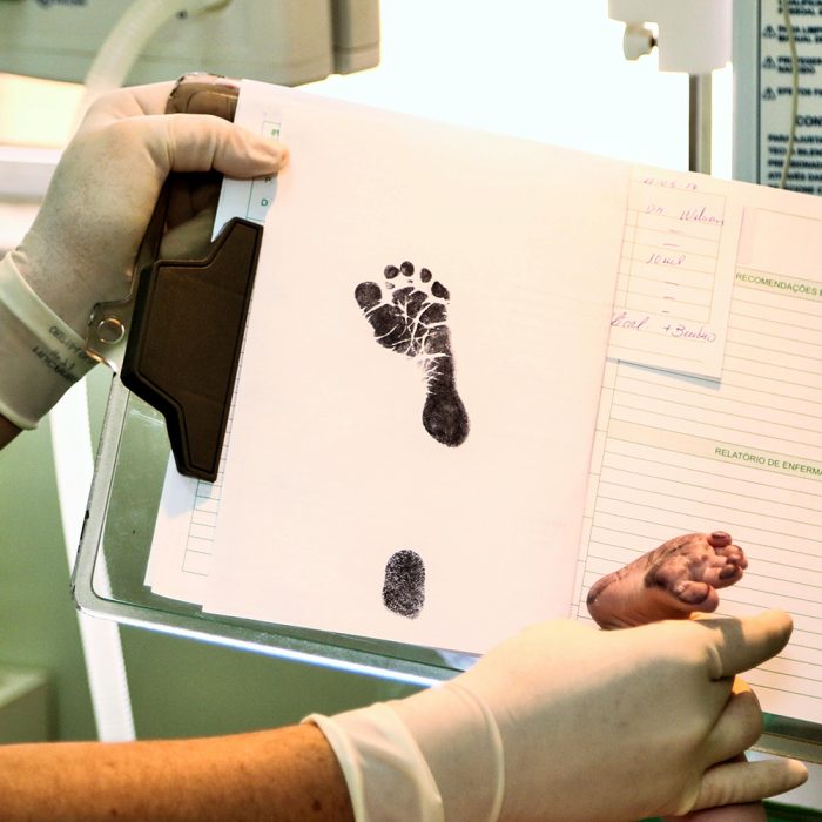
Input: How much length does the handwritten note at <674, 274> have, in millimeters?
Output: 82 millimeters
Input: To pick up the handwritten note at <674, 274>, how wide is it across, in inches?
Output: 1.9 inches
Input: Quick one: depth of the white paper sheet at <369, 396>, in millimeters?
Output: 631 millimeters
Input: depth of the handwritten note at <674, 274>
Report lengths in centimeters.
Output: 65.4 centimeters
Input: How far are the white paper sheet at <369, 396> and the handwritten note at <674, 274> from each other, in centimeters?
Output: 14.1 centimeters
